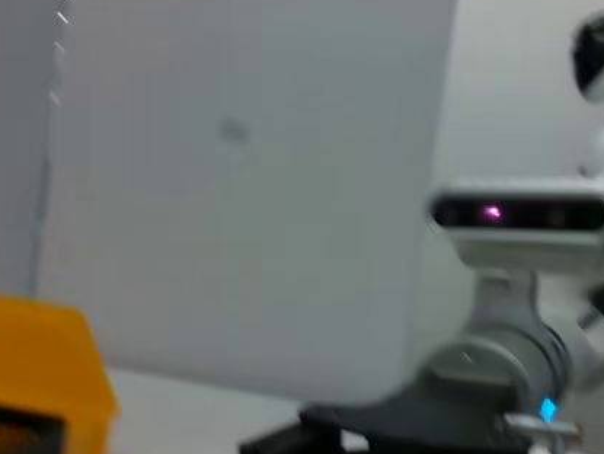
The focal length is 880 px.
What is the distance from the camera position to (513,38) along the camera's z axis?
2272 millimetres

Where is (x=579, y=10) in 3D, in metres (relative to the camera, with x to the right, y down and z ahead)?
(0.683, -0.534, 2.258)

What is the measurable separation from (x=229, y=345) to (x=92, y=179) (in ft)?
0.737

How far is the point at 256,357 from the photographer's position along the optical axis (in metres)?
0.902

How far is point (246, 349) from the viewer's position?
35.54 inches

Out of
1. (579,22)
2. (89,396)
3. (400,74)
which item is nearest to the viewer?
(89,396)

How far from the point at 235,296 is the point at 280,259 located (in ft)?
0.197

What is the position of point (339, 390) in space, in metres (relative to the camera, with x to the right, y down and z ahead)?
(0.038, 0.165, 0.892)

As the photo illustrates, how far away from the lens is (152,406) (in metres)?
0.782

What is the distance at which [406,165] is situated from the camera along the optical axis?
877 mm

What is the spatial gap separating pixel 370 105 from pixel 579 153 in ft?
5.002

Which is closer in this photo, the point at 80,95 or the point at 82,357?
the point at 82,357

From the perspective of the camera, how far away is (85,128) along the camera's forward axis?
916mm

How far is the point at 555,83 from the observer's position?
226.7 cm

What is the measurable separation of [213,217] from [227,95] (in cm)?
12.5

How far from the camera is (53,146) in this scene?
3.020ft

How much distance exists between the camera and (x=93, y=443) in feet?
1.730

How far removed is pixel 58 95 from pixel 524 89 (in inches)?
62.78

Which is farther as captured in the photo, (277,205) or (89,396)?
(277,205)

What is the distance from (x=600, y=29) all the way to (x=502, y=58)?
0.906 ft

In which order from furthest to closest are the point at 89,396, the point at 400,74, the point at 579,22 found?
the point at 579,22 > the point at 400,74 > the point at 89,396

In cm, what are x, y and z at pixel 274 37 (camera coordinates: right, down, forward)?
(-2.8, -19.0, 89.0)

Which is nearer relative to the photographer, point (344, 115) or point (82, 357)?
point (82, 357)
